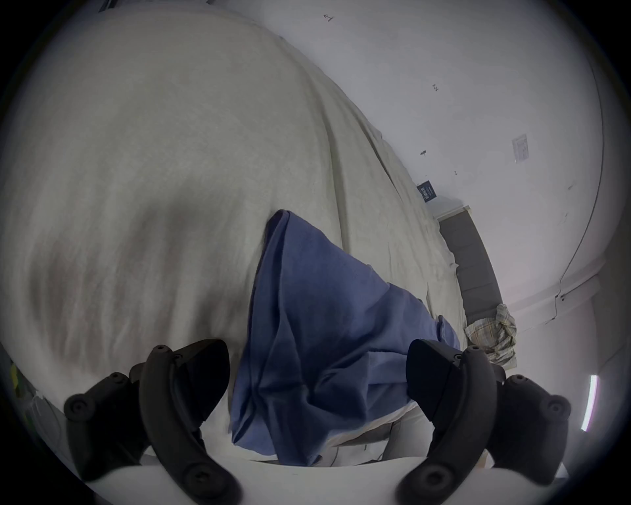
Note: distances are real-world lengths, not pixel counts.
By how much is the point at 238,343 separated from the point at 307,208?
4.81 inches

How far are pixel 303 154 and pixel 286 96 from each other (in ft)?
0.416

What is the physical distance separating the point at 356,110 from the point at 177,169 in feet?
2.484

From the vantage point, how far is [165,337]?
64 millimetres

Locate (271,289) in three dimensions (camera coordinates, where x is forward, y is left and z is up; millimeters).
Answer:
(114, 28, -23)

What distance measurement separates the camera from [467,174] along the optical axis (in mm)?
980

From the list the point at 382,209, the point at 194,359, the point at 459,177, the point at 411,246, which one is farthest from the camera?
the point at 459,177

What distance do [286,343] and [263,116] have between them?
0.693 feet

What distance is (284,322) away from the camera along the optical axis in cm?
11.1

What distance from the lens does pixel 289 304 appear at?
11.8cm

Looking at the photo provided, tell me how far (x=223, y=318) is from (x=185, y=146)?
114 mm

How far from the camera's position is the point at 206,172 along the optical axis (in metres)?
0.102

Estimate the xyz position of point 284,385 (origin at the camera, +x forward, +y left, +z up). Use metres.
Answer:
(0.096, 0.019, -0.081)

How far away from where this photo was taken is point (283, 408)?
87mm

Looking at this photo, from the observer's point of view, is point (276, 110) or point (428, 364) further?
point (276, 110)

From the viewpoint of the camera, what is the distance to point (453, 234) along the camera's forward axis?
113.0 cm

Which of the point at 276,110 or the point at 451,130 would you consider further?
the point at 451,130

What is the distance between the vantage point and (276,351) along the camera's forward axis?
102 mm

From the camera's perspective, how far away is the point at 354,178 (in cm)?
26.8

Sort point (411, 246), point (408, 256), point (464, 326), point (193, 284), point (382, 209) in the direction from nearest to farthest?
point (193, 284) < point (382, 209) < point (408, 256) < point (411, 246) < point (464, 326)

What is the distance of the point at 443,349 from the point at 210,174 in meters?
0.165

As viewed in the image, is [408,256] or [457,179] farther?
[457,179]

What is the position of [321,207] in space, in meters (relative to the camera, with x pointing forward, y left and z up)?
(0.182, -0.006, 0.045)
